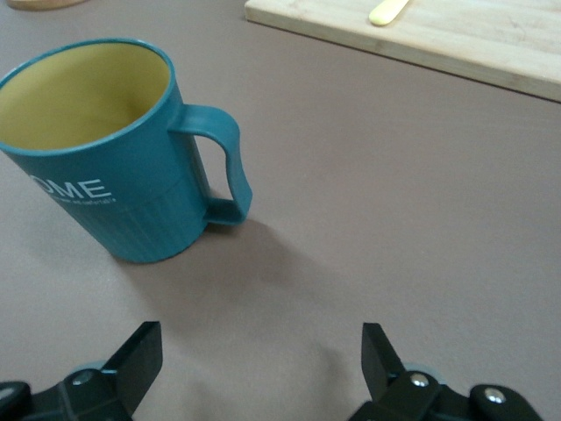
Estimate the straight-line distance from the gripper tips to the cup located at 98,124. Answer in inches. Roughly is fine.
Approx. 6 in.
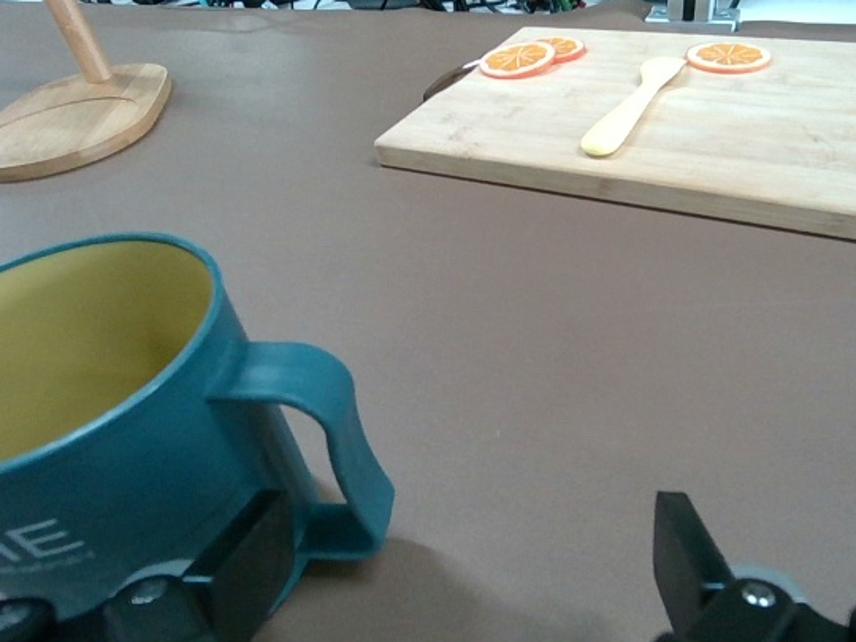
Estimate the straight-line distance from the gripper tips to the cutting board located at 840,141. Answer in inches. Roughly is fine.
Approx. 12 in.
